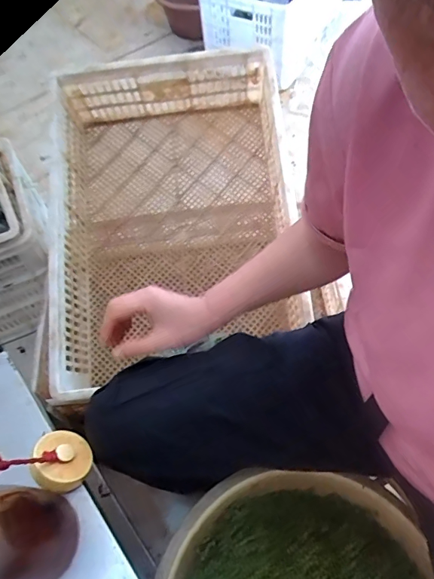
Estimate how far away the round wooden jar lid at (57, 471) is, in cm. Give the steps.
Endpoints: (29, 465), (92, 465)
Real size: about 7.0 cm
Apparent size = 92 - 29 = 63 px
Focal length: about 440 px
Depth = focal length * real size / apparent size = 440 * 7.0 / 63 = 48.9 cm
